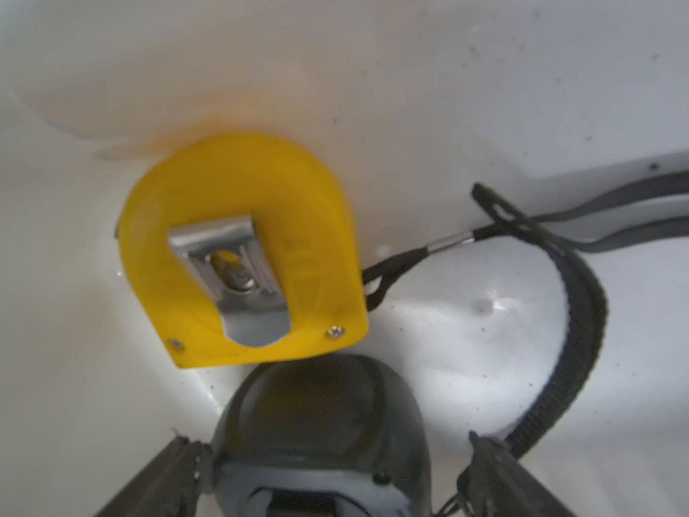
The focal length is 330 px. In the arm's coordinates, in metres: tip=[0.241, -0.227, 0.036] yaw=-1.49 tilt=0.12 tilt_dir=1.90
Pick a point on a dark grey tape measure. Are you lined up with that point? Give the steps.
Dark grey tape measure: pixel (319, 422)
Going straight down, the gripper lands at: (323, 447)
Gap right in the picture: about 0.000 m
Gap up in the picture: about 0.011 m
Picture right, in the arm's axes = (cos(yaw), sin(yaw)) = (cos(-1.49), sin(-1.49)) = (0.081, -0.997)
Picture up, in the arm's axes = (-sin(yaw), cos(yaw)) = (0.997, 0.081)
Move = gap right * picture right + gap up * picture up = 0.000 * (0.081, -0.997) + 0.011 * (0.997, 0.081) = (0.011, 0.001) m
New position = tip + move = (0.241, -0.227) + (0.011, 0.001) = (0.252, -0.226) m
Distance to move = sqrt(0.011^2 + 0.001^2) = 0.011 m
Lined up (within 0.02 m)? 0.011 < 0.02, so yes
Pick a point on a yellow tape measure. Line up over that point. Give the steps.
Yellow tape measure: pixel (243, 248)
Going straight down, the gripper lands at: (323, 447)
Gap right in the picture: about -0.015 m
Gap up in the picture: about 0.059 m
Picture right, in the arm's axes = (cos(yaw), sin(yaw)) = (cos(-1.49), sin(-1.49)) = (0.081, -0.997)
Picture up, in the arm's axes = (-sin(yaw), cos(yaw)) = (0.997, 0.081)
Move = gap right * picture right + gap up * picture up = -0.015 * (0.081, -0.997) + 0.059 * (0.997, 0.081) = (0.058, 0.020) m
New position = tip + move = (0.241, -0.227) + (0.058, 0.020) = (0.299, -0.207) m
Distance to move = sqrt(0.058^2 + 0.020^2) = 0.061 m
Lined up before the move (within 0.02 m)? 0.061 >= 0.02, so no
